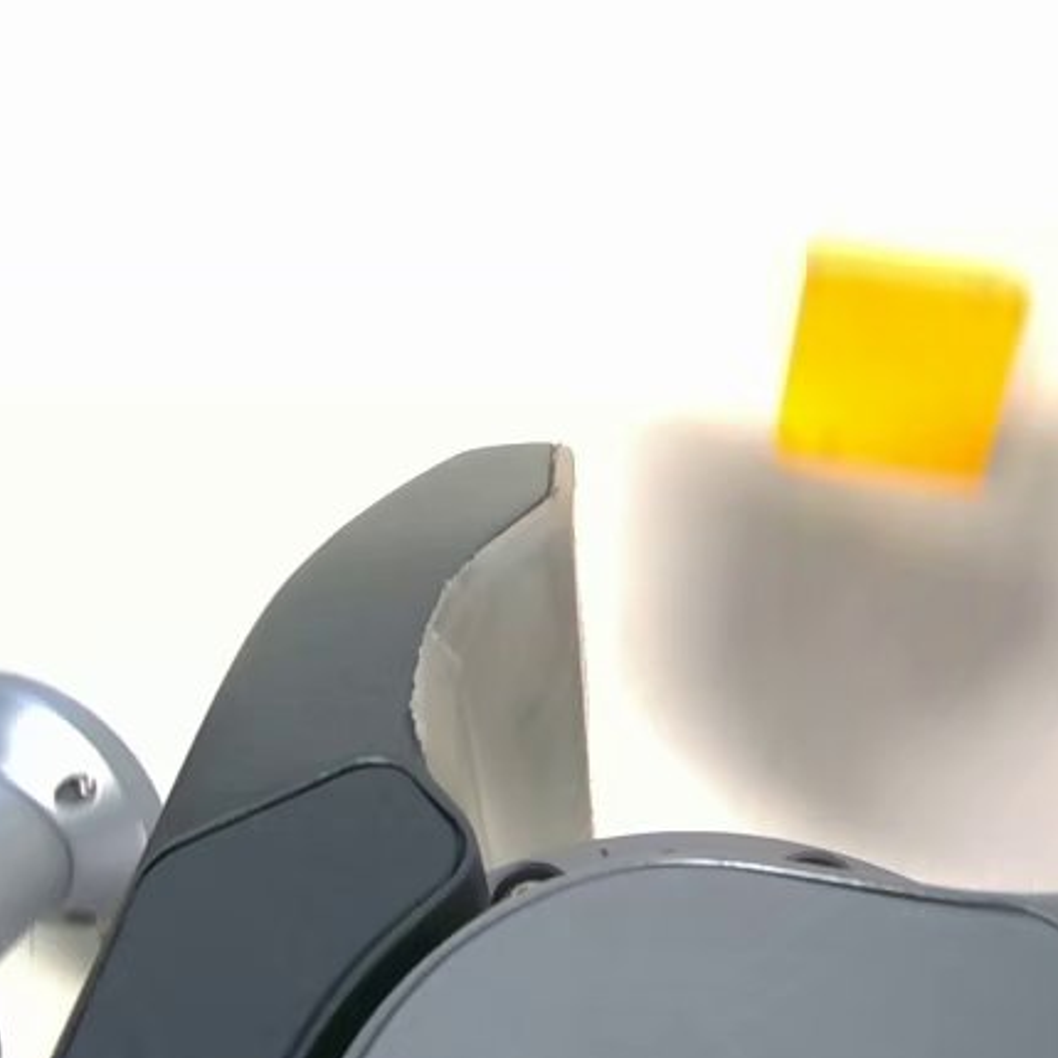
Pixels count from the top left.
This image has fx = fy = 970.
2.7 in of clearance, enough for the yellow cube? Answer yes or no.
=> Yes.
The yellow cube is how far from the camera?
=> Around 9 in.
